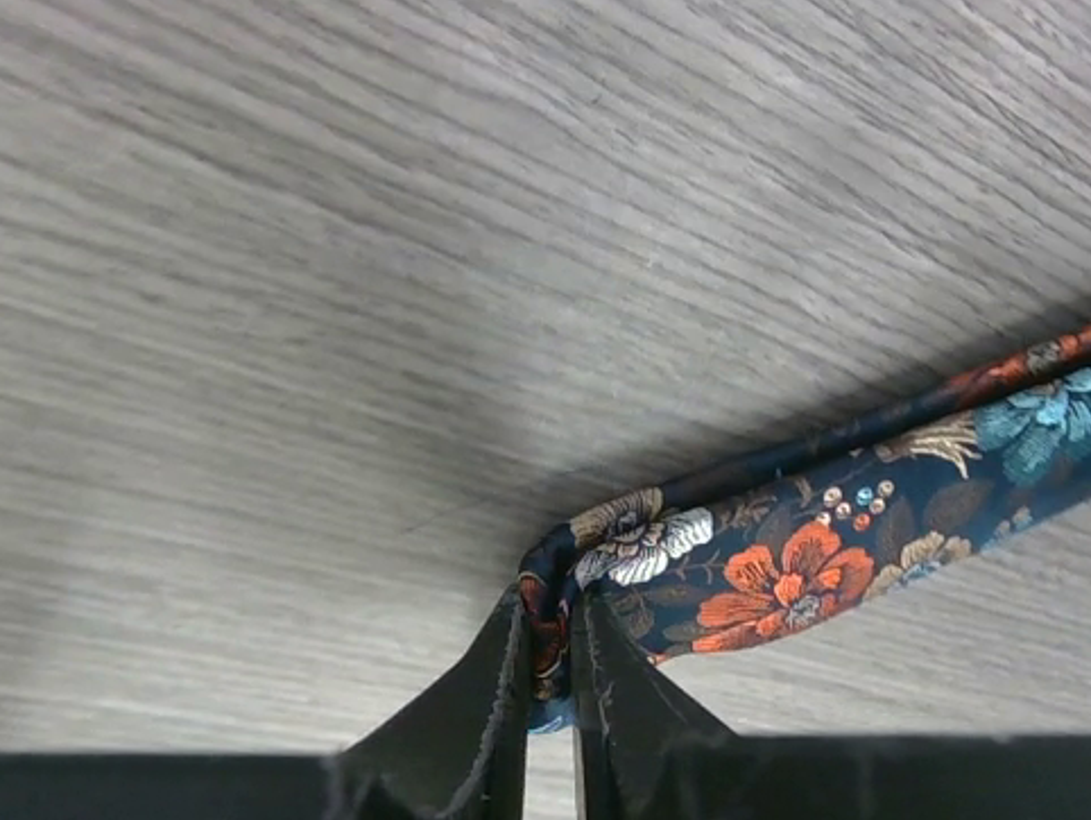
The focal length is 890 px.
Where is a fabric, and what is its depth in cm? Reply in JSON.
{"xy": [727, 556], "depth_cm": 14.6}
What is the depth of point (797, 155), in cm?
12.8
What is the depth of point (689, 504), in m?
0.151
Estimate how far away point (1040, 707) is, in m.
0.220
